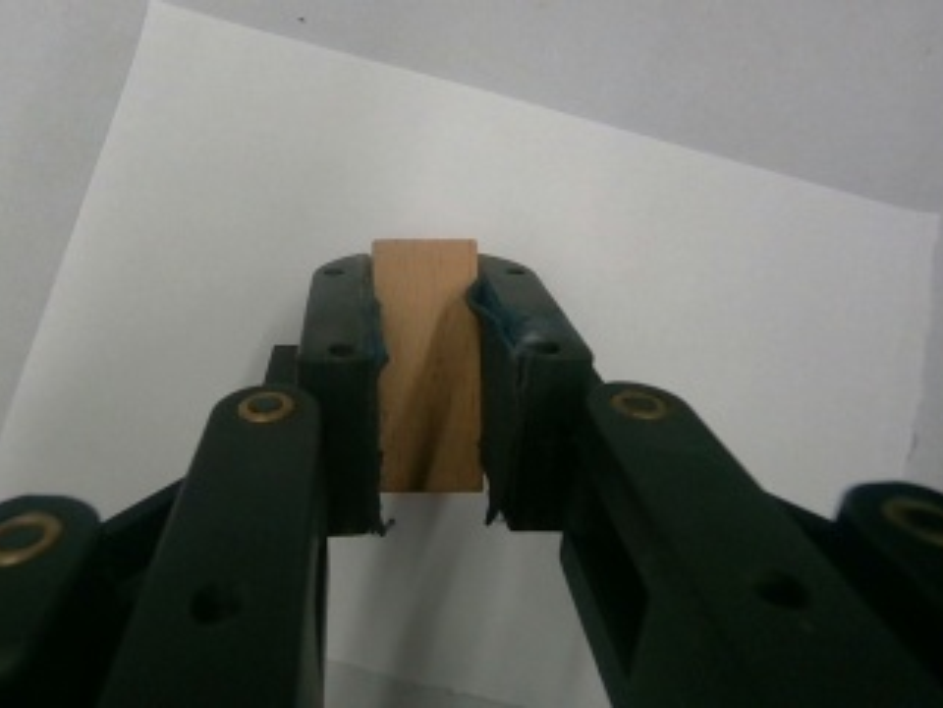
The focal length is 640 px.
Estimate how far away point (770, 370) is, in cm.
11.4
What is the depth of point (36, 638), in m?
0.049
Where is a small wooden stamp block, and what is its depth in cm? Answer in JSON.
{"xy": [428, 355], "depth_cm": 9.5}
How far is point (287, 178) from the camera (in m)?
0.113
